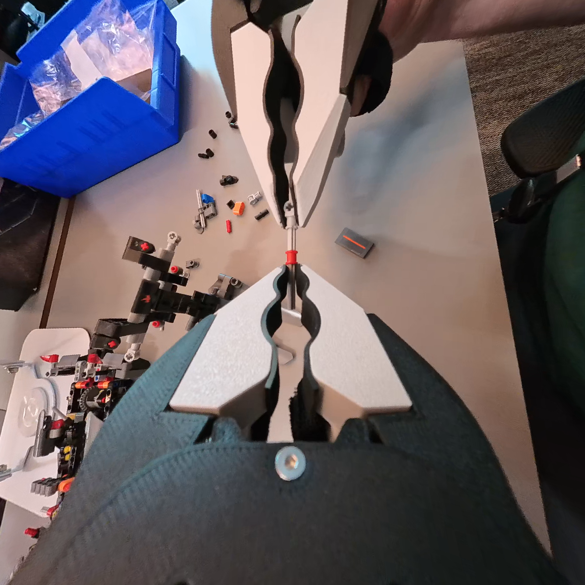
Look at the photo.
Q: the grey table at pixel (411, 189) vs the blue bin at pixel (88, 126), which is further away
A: the blue bin
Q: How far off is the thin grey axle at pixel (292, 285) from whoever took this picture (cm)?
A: approximately 13.7cm
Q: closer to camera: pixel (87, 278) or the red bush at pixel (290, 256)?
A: the red bush at pixel (290, 256)
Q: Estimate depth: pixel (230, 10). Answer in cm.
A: approximately 12.7cm
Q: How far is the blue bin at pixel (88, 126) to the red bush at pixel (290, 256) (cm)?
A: approximately 35.9cm
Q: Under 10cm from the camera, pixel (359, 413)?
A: yes
